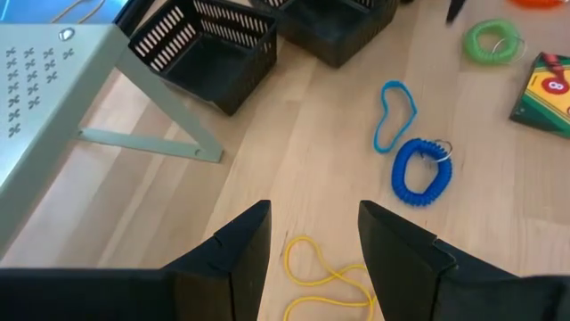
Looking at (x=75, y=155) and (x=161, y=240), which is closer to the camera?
(x=161, y=240)

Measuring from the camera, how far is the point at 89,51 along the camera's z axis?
0.15 meters

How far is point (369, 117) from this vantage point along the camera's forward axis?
272 millimetres

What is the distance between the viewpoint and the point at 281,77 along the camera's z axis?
12.50 inches

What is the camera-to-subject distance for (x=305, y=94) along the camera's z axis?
30.0 centimetres

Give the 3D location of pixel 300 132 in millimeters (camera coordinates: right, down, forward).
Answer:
(13, -30, 281)

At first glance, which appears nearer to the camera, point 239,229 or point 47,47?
point 239,229

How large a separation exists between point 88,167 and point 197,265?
0.34 metres

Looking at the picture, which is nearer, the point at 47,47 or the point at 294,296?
the point at 47,47

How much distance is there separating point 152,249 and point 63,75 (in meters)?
0.17

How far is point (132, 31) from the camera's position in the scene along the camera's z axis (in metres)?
0.41

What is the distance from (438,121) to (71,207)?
378mm

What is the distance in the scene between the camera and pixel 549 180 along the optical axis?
8.44 inches

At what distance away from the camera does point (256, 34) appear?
31.6 centimetres

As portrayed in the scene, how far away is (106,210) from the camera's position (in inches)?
11.52

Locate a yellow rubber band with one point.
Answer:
(325,275)

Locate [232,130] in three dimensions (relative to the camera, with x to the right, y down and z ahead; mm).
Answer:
(-57, -34, 301)

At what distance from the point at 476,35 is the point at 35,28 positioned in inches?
14.04
